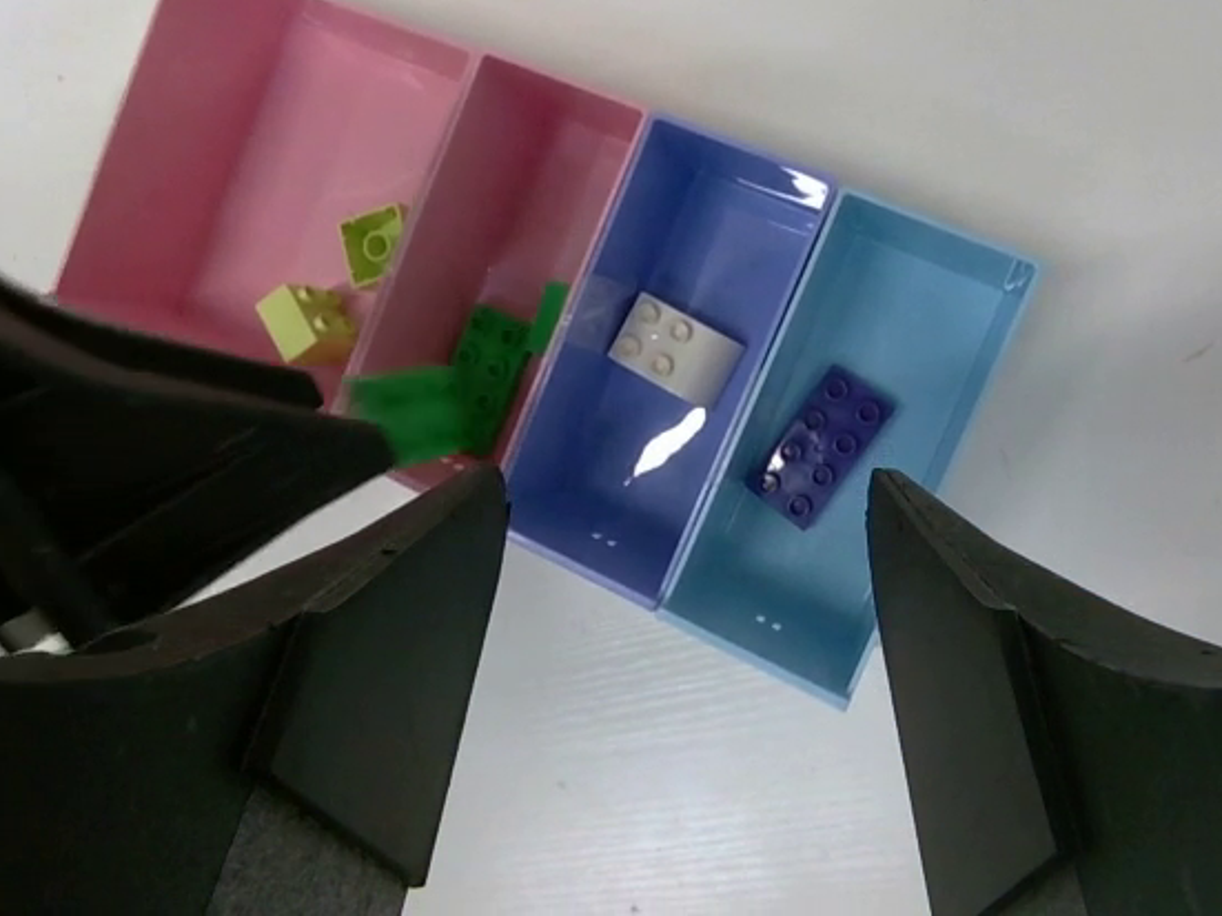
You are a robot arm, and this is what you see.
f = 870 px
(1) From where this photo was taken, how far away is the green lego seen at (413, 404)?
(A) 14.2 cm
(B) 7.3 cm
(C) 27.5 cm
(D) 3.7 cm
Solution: C
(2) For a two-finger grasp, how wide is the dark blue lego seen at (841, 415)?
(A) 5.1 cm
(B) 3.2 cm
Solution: B
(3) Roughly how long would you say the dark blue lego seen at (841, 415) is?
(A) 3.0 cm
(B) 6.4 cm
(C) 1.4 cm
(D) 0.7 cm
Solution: B
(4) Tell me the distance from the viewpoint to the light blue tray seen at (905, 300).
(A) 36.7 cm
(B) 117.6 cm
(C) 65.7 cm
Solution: A
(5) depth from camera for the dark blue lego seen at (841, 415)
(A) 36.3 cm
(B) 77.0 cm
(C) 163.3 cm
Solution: A
